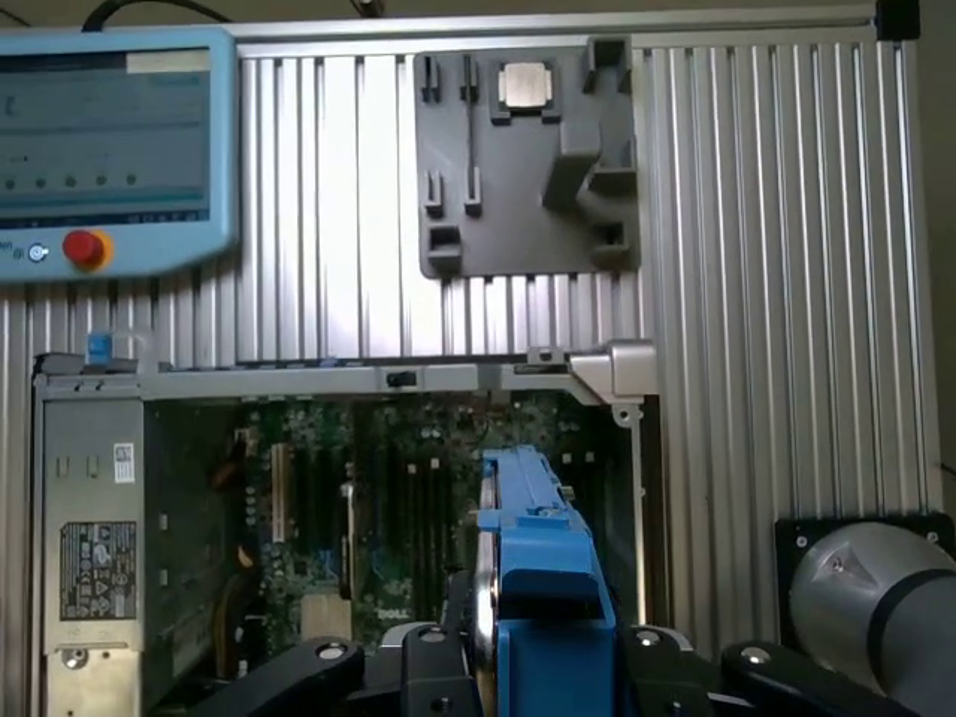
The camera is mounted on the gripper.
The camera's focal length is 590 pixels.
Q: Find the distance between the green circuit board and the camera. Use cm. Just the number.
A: 52.8
